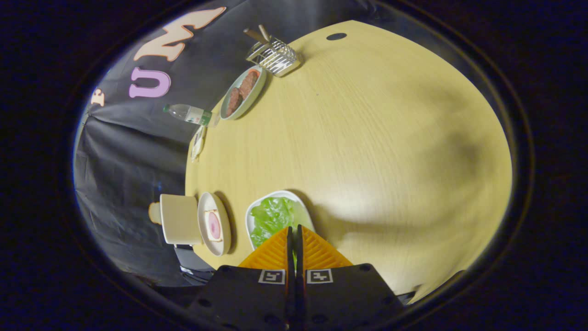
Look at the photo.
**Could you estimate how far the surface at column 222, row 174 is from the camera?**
380mm, roughly.

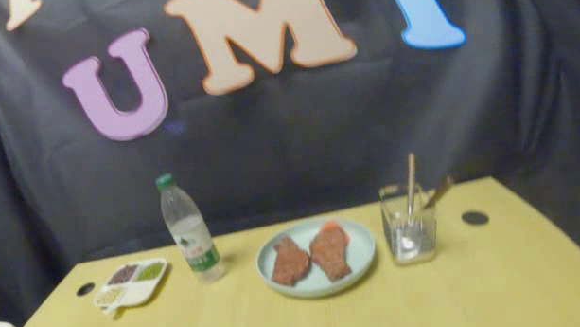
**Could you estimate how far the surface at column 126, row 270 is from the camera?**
605mm, roughly.

